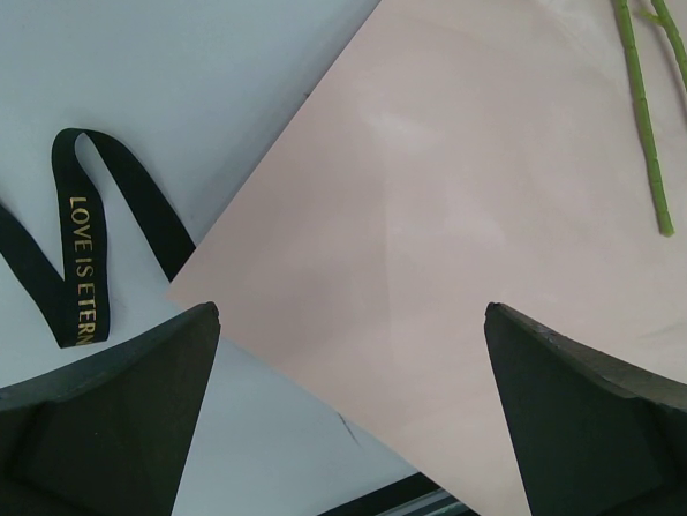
1. Work out how far point column 73, row 450 is from the camera's viewpoint.
7.5 centimetres
2. Work out how far point column 677, row 52 is from the camera's viewpoint.
25.3 centimetres
3. Work out how far point column 497, row 39 is from the camera's viewpoint.
25.4 centimetres
4. Work out how far point column 651, row 51 is from the camera's viewpoint.
25.5 centimetres
5. Work out how far point column 175, row 479 is from the camera's viewpoint.
11.6 centimetres
6. Work out how far point column 408, row 68 is from the camera's viewpoint.
25.9 centimetres
7. Depth of point column 512, row 97 from the viewer?
26.2 centimetres
8. How much distance lies between point column 651, row 51 and point column 175, row 479, point to point?
31.6 centimetres
